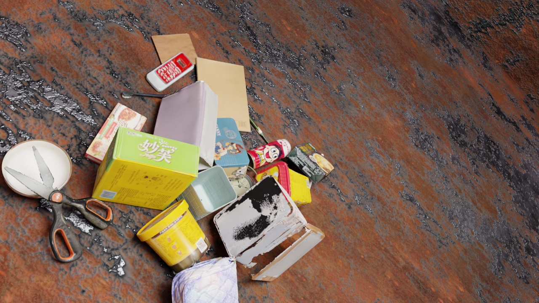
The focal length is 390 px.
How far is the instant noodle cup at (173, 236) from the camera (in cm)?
81.0
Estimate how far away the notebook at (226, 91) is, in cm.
108.3
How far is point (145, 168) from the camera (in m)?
0.74
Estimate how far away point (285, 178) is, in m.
0.96
